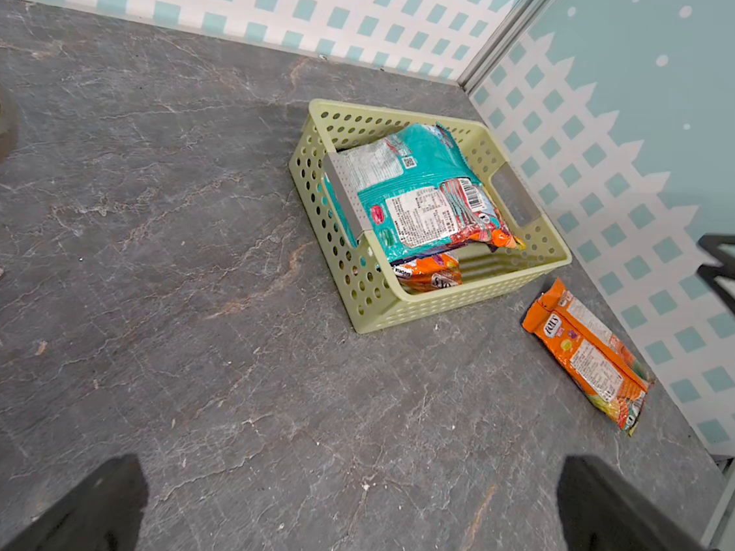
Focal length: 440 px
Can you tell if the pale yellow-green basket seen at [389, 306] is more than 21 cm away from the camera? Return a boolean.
true

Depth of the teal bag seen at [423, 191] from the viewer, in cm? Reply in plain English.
The teal bag seen at [423, 191] sits 42 cm from the camera.

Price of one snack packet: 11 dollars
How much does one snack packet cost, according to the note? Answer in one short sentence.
One snack packet costs 11 dollars.

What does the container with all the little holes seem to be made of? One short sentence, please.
It seems to be made of plastic.

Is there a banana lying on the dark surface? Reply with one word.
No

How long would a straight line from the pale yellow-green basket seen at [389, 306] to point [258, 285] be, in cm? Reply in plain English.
The actual distance between the pale yellow-green basket seen at [389, 306] and point [258, 285] is close to 11 cm.

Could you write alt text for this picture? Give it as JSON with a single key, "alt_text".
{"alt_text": "Snack packets in and beside a perforated basket on a dark, veined surface next to a checked wall."}

